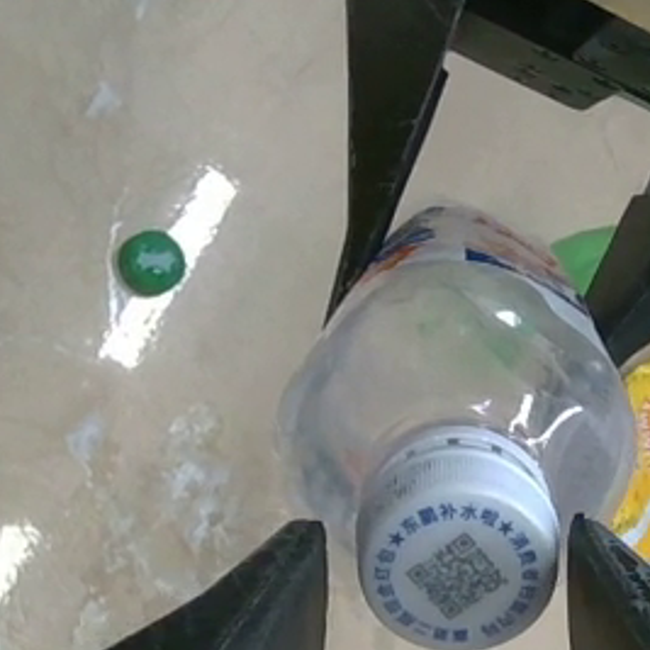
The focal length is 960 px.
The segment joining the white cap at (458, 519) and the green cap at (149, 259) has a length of 13.9 in.
